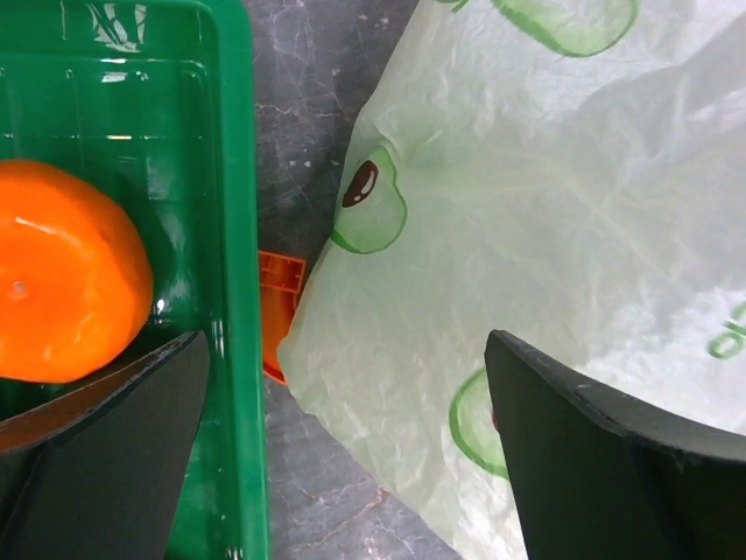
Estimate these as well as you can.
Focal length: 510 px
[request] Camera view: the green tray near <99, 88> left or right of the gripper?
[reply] left
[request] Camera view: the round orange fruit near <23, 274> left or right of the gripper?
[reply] left
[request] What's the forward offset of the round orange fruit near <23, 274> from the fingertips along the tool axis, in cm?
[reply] 2.9
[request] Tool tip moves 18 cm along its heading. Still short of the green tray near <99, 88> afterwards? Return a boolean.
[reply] False
